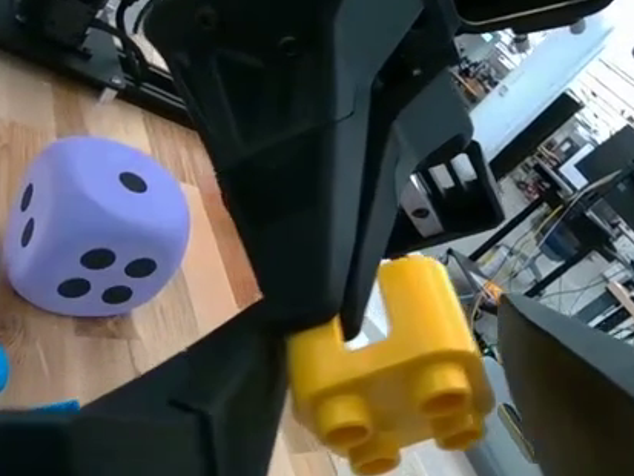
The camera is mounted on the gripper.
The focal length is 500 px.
Prompt: How wide should I open the fingers to get around the purple die?
Response: 10.3 cm

Prompt: Say the depth of the purple die.
Response: 26.7 cm

